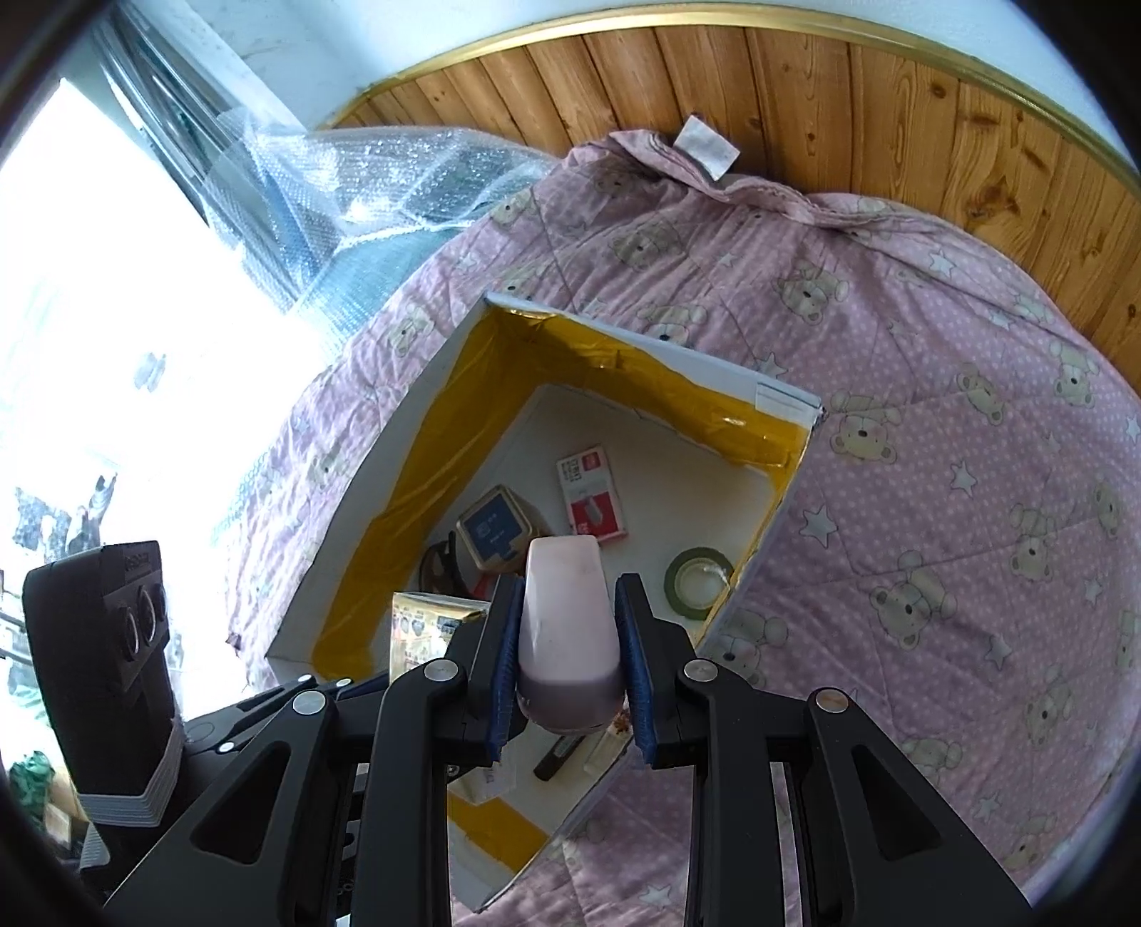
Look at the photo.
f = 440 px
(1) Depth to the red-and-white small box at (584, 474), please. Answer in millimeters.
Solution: 320 millimeters
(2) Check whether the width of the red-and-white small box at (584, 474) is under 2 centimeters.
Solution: No
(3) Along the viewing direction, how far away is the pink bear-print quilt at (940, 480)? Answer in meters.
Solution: 0.232 meters
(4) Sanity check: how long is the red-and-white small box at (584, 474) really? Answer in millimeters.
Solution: 70 millimeters
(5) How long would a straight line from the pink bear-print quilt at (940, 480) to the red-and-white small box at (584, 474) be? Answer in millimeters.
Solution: 273 millimeters
